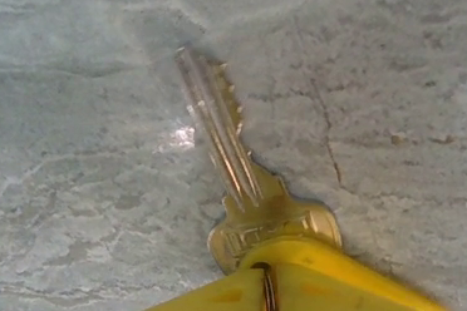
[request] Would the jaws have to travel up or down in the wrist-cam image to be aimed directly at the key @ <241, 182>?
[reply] up
